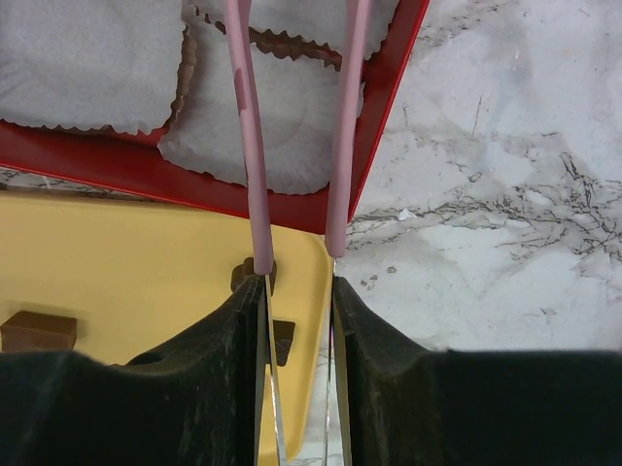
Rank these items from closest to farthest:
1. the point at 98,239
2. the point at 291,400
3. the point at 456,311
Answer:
the point at 98,239
the point at 456,311
the point at 291,400

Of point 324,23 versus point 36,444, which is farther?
point 324,23

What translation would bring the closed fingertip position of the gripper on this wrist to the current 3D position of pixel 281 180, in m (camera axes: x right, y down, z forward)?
(-0.011, -0.048, 0.048)

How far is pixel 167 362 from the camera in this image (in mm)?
68

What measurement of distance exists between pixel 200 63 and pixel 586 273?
26.8cm

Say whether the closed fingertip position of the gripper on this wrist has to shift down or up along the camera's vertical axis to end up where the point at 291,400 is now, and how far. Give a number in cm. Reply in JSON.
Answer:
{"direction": "down", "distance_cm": 10.1}

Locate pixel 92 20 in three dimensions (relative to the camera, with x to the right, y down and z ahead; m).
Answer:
(-0.094, -0.091, 0.160)

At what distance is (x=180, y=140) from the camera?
7.21 inches

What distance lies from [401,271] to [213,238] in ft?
0.381

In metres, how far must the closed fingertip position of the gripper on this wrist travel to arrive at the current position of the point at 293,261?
0.076

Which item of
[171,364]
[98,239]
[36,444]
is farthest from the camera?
[98,239]

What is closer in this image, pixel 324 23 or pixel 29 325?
pixel 324 23

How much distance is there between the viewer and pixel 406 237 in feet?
0.746

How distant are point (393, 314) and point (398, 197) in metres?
0.083

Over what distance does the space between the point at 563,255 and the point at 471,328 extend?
76mm

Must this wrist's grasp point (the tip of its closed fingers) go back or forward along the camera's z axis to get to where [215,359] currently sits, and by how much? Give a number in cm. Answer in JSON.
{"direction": "back", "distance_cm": 7.8}

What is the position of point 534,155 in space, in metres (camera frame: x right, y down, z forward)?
(0.123, -0.045, 0.210)

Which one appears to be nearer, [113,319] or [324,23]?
[324,23]

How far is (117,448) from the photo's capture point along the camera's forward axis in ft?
0.134

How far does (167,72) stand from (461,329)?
239 millimetres

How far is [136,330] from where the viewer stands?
239 mm

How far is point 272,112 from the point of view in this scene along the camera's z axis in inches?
7.24

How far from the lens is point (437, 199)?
0.218m

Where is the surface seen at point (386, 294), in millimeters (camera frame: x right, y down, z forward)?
(47, 38, 246)

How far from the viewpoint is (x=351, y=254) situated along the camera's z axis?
230 mm

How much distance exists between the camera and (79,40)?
163mm

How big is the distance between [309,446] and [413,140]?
0.255m
